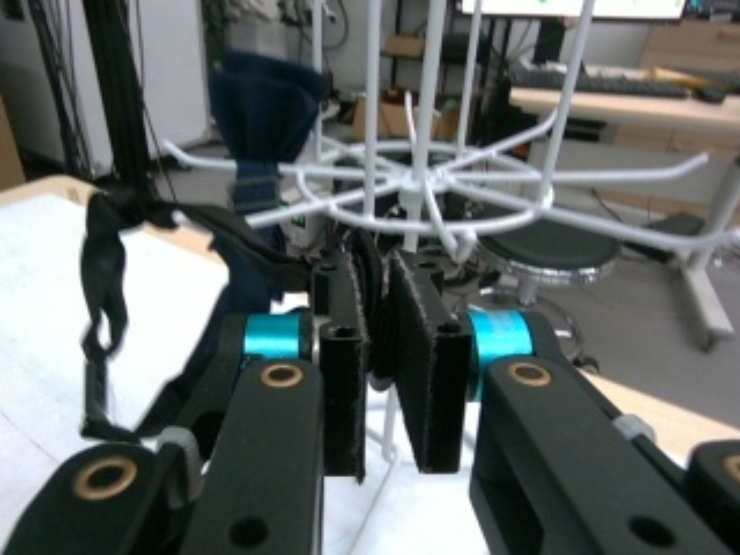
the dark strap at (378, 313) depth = 119 mm
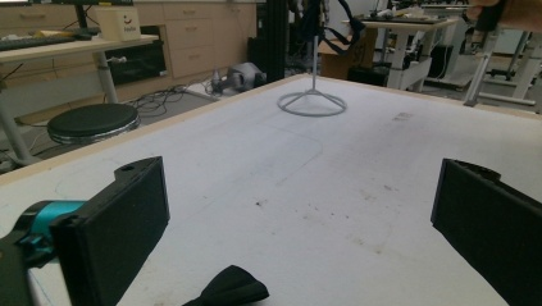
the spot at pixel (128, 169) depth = 72 mm
